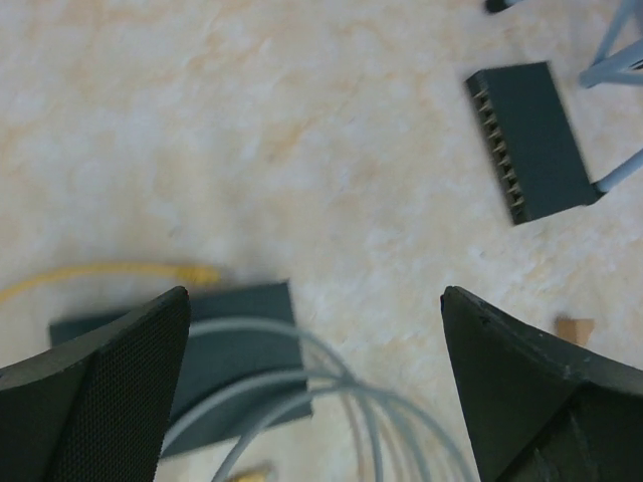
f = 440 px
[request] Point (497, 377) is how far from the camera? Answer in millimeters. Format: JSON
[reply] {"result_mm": 104}
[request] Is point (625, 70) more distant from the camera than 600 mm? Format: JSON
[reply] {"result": false}
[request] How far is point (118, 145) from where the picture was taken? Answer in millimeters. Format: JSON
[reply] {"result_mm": 319}
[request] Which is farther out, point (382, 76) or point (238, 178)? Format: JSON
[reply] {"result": "point (382, 76)"}
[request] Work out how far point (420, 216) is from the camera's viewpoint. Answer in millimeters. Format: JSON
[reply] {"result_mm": 404}
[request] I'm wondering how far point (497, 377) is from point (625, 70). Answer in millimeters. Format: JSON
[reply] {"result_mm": 510}
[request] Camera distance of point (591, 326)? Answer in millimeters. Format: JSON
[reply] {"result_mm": 424}
